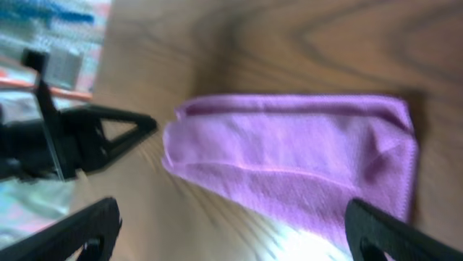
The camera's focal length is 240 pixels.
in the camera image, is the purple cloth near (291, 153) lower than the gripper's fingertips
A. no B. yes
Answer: A.
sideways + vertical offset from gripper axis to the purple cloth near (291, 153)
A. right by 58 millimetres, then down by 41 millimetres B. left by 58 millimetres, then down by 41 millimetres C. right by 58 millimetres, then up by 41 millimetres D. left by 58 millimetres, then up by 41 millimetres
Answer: A.
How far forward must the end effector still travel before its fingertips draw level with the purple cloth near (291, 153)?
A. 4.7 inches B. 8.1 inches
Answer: A.
